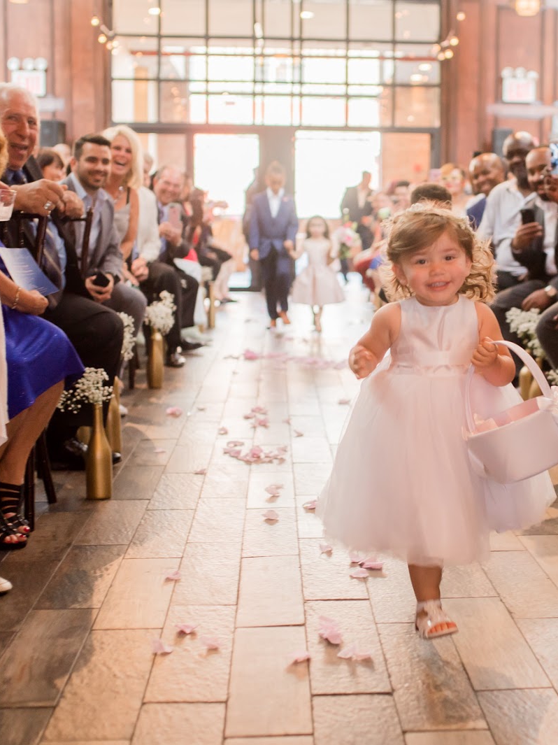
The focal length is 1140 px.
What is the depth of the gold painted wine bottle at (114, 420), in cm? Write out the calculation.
Edge pixels: (114, 378), (116, 453)
Physical size ~ 33.4 cm
Size in pixels = sqrt((116 - 114)**2 + (453 - 378)**2) = 75 px
Depth = focal length * physical size / size in pixels = 1140 * 33.4 / 75 = 507.7 cm
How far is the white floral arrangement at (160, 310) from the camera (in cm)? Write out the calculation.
Edge pixels: (162, 290), (162, 335)
Physical size ~ 27.7 cm
Size in pixels = 335 - 290 = 45 px
Depth = focal length * physical size / size in pixels = 1140 * 27.7 / 45 = 701.7 cm
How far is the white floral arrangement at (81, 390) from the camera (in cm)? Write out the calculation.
Edge pixels: (56, 406), (112, 387)
Physical size ~ 22.5 cm
Size in pixels = sqrt((112 - 56)**2 + (406 - 387)**2) = 59 px
Depth = focal length * physical size / size in pixels = 1140 * 22.5 / 59 = 434.7 cm
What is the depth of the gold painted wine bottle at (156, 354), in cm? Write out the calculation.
Edge pixels: (155, 329), (154, 389)
Physical size ~ 38.4 cm
Size in pixels = sqrt((155 - 154)**2 + (389 - 329)**2) = 60 px
Depth = focal length * physical size / size in pixels = 1140 * 38.4 / 60 = 729.6 cm
